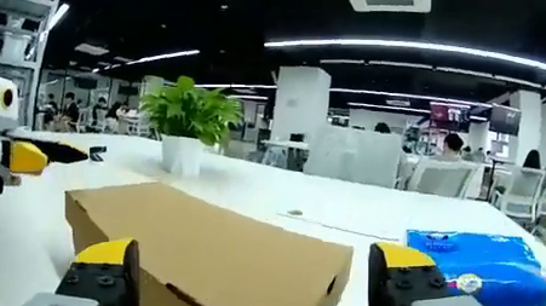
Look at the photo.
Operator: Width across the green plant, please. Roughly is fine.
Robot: 17 cm
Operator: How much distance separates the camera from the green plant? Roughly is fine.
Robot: 81 cm
